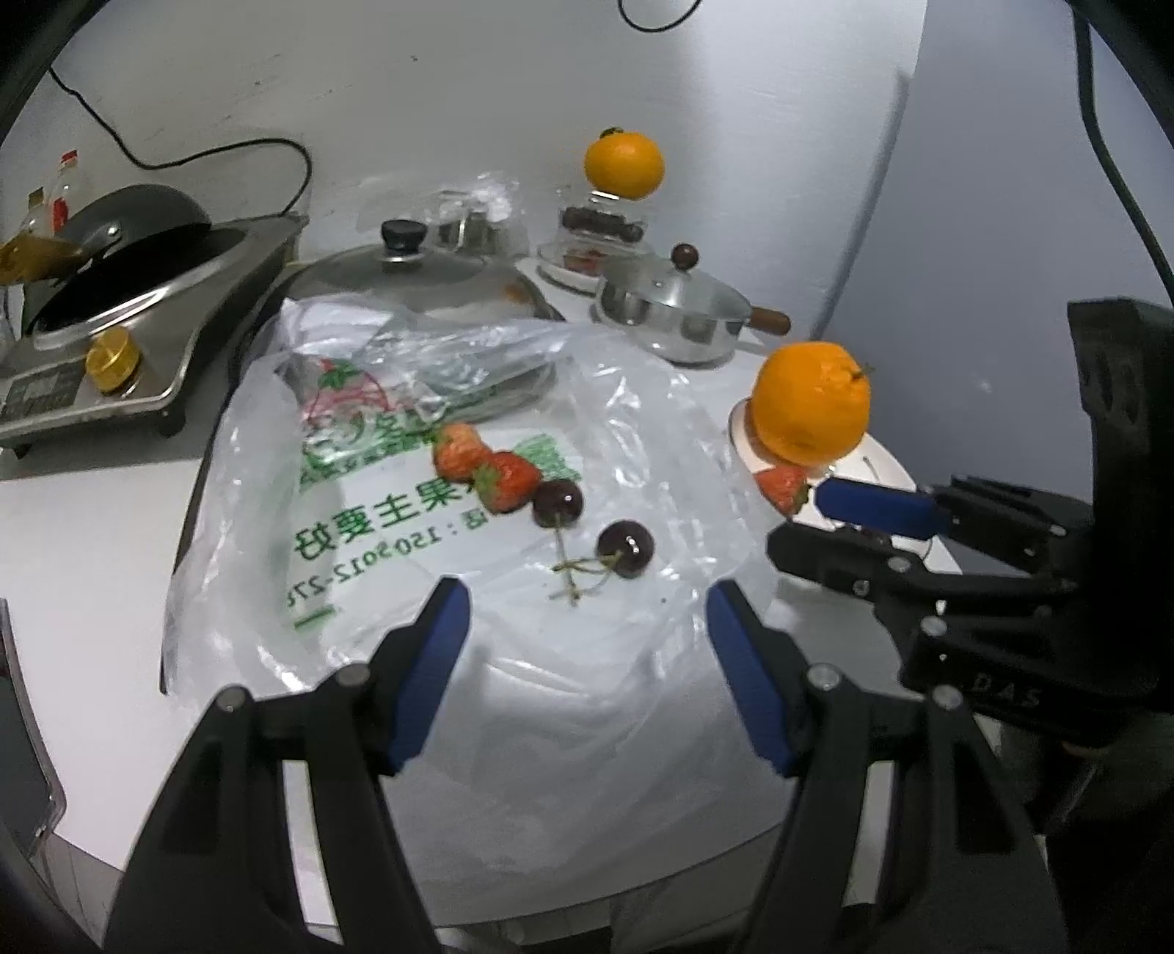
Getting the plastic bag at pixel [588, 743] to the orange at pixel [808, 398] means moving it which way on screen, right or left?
Right
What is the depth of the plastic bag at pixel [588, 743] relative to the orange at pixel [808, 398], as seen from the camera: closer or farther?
Closer
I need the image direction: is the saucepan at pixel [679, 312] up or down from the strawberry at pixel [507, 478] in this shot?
Up
